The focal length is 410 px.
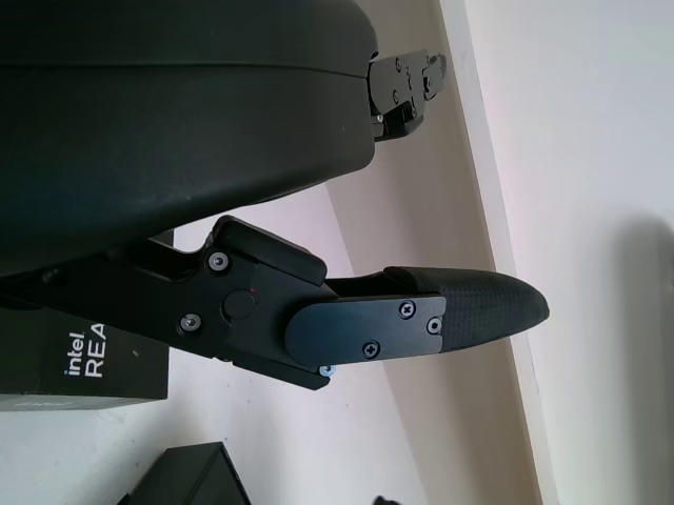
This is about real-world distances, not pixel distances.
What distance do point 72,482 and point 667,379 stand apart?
2.036 ft

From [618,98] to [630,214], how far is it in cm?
12.6

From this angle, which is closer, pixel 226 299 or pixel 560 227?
pixel 226 299

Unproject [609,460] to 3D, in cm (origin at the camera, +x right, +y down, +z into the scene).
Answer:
(36.4, 28.2, 54.5)

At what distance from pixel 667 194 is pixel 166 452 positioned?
1.740 ft

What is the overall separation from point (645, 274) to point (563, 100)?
0.731ft

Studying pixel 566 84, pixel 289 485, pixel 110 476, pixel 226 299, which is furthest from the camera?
pixel 566 84

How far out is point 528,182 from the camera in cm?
45.4

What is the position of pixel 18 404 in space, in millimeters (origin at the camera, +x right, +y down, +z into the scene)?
(-110, 54, 142)

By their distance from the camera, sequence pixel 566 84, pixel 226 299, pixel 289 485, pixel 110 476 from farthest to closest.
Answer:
pixel 566 84, pixel 289 485, pixel 110 476, pixel 226 299

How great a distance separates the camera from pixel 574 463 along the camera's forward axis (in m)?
0.551

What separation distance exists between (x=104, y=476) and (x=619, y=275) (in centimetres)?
52.5

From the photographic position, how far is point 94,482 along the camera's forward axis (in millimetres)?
177

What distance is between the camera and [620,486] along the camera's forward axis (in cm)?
55.5

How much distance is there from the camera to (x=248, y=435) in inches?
10.77

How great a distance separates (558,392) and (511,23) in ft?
1.442

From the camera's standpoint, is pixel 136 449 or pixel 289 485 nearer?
pixel 136 449

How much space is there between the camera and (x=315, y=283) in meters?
0.079

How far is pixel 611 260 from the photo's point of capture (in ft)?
1.541

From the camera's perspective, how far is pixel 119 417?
7.62 inches

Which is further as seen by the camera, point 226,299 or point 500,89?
point 500,89

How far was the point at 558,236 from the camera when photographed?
0.467 m

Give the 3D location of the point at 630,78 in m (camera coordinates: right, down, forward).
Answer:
(0.299, -0.174, 0.416)
